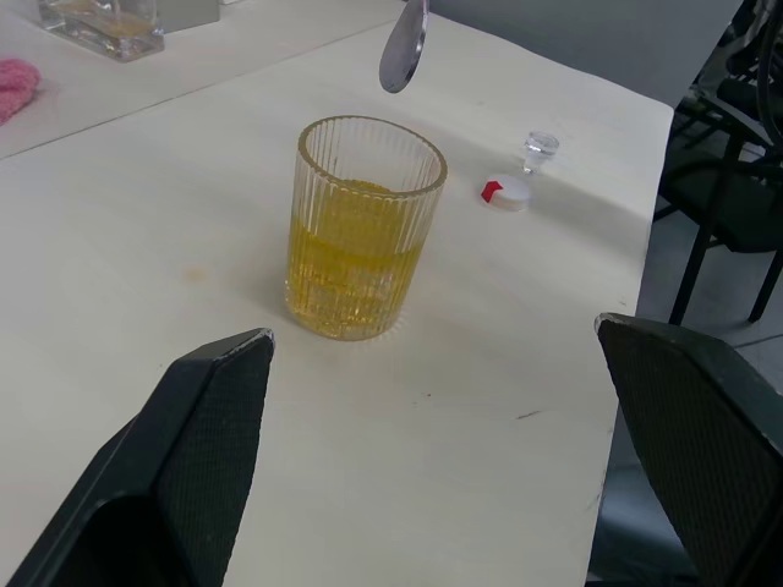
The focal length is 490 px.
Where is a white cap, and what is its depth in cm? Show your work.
Location: (507, 192)
Opposite edges: (485, 186), (529, 197)
Size in the image = sqrt((529 - 485)^2 + (197 - 186)^2) = 45 px
True size ≈ 3.7 cm
Depth = focal length * true size / size in the image = 490 * 3.7 / 45 = 40.3 cm
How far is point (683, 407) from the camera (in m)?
0.073
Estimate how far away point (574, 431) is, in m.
0.245
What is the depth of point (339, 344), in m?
0.257
